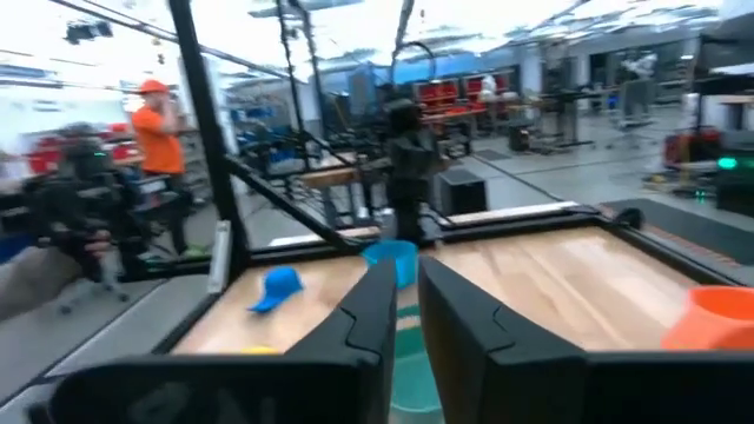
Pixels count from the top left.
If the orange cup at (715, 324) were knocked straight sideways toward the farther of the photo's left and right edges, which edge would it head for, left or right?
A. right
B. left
B. left

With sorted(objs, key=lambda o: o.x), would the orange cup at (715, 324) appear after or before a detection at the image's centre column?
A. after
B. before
A. after

